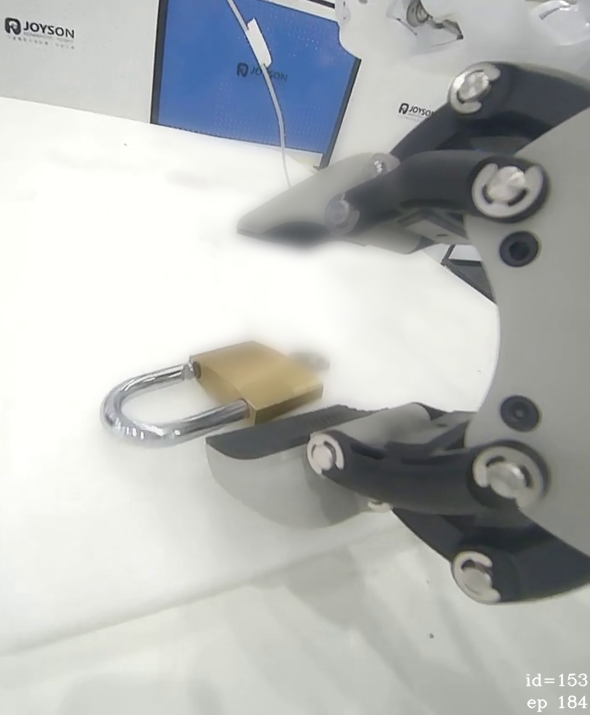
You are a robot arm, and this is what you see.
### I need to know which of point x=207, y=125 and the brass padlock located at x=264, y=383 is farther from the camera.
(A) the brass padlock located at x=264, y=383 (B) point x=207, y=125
B

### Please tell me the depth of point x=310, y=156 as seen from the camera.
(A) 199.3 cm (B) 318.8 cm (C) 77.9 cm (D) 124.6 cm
B

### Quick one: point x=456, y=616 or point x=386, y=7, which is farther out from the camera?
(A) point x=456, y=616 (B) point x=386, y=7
B

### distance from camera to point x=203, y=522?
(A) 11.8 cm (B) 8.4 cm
A

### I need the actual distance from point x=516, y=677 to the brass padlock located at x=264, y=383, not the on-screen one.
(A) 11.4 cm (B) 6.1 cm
A

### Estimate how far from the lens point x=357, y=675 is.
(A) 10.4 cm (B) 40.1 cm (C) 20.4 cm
A

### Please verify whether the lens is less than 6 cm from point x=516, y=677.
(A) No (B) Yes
A

